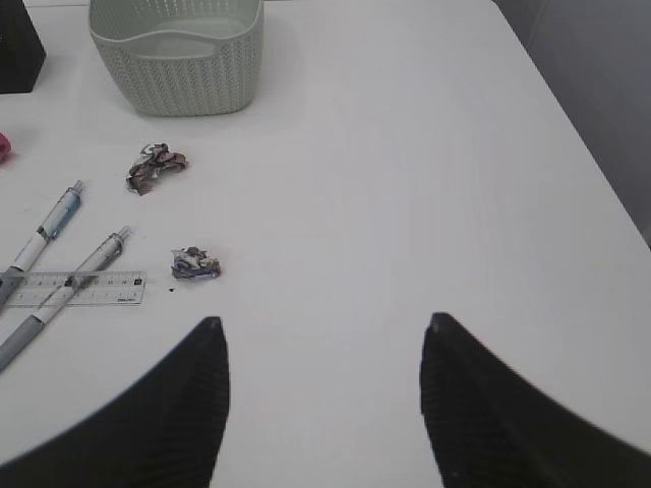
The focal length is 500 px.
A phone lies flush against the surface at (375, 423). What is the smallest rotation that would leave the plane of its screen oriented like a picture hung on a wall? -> About 90 degrees
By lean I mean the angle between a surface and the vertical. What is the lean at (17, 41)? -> About 0 degrees
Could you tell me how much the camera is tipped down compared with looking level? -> About 55 degrees
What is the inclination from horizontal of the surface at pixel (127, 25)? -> About 81 degrees
